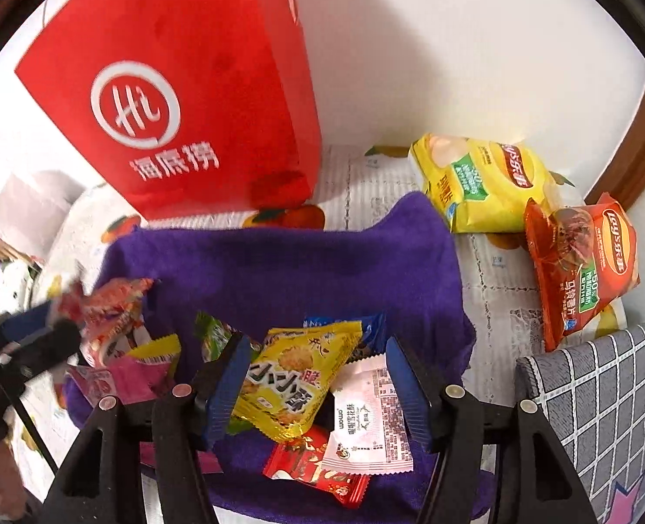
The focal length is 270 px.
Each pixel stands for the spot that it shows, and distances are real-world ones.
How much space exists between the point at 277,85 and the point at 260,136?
45 mm

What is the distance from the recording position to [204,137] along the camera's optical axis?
170 mm

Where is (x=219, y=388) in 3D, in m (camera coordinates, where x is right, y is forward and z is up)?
(-0.033, 0.075, -0.041)

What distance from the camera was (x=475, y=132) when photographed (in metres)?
0.26

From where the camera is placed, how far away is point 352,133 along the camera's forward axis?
29.1 centimetres

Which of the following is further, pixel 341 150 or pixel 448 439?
pixel 341 150

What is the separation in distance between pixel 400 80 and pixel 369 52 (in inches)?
1.76

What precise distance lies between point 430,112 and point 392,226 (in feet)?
0.54

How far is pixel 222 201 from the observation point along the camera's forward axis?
9.70 inches

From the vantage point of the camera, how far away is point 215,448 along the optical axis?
0.507ft

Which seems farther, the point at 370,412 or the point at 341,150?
the point at 341,150

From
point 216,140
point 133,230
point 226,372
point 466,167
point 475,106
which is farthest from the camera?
point 133,230

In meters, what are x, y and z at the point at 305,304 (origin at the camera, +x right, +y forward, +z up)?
(-0.013, 0.204, -0.032)

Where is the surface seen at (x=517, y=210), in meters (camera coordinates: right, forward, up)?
(0.178, 0.194, 0.048)

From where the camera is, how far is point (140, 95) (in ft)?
0.41

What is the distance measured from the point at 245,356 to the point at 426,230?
0.15m

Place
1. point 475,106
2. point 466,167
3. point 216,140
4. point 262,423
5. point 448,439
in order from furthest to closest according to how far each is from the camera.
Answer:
1. point 475,106
2. point 466,167
3. point 216,140
4. point 262,423
5. point 448,439

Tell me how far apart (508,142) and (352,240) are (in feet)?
0.87

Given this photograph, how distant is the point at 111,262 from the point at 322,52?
30.3 centimetres

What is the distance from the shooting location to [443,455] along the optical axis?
0.163ft

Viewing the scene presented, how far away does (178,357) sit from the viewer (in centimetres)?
18.6

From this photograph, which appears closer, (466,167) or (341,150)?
(466,167)

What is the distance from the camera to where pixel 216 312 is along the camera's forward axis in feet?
0.69
